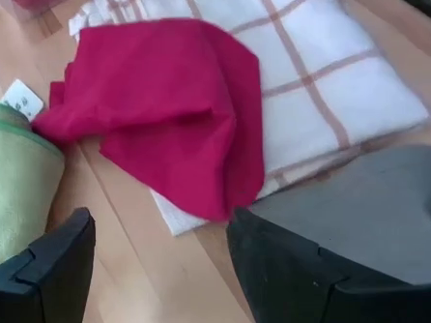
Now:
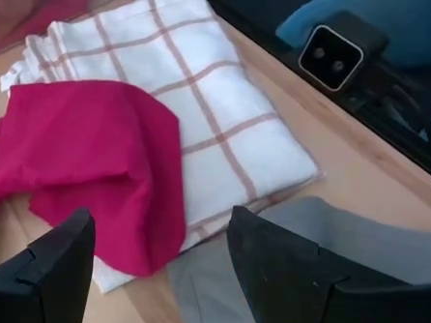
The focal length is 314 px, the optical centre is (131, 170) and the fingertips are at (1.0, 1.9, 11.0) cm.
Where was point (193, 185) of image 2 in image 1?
[275, 129]
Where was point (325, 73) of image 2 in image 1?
out of view
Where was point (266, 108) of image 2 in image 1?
[365, 45]
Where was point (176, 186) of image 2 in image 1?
[256, 129]
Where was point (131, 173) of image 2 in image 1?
[214, 109]
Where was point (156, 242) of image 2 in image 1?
[232, 187]
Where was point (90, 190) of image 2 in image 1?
[165, 132]
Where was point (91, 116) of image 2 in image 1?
[167, 54]
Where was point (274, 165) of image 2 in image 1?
[373, 110]
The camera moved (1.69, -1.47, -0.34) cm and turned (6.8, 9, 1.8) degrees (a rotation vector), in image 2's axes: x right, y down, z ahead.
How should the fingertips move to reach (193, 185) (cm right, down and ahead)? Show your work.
Same point in image 1: (275, 129)
Lens distortion: small
With the camera's turn undone = (275, 129) rotated by (-6.8, -9, -1.8) degrees = (217, 164)
Disparity in x = 217 - 193 = 24 px
Pixels from centre = 217 - 131 = 86 px
Depth = (focal length * move right - pixels from centre * move ahead) / disparity = (314 * 1.69 - 86 * (-0.34)) / 24 = (530.66 - (-29.24)) / 24 = 559.9 / 24 = 23.3 cm
Right of the camera = (x - centre x) * depth / focal length = (193 - 131) * 23.3 / 314 = 4.6 cm
Down from the camera = (y - centre y) * depth / focal length = (185 - 170) * 23.3 / 314 = 1.1 cm
Offset = (right, down, depth) - fingertips = (4.6, 1.1, 23.3) - (1.0, 1.9, 11.0) = (3.6, -0.8, 12.3) cm
If I closed now, would that point be between the fingertips? no
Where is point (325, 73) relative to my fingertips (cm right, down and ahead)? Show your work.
Same point in image 1: out of view, so can't triangulate
Depth by eye ~ 25.3 cm
Right of the camera ~ 15.8 cm
Down from the camera ~ -7.9 cm
Offset = (right, down, depth) - fingertips = (15.8, -7.9, 25.3) - (1.0, 1.9, 11.0) = (14.8, -9.8, 14.3) cm
If I closed now, would that point be between the fingertips? no
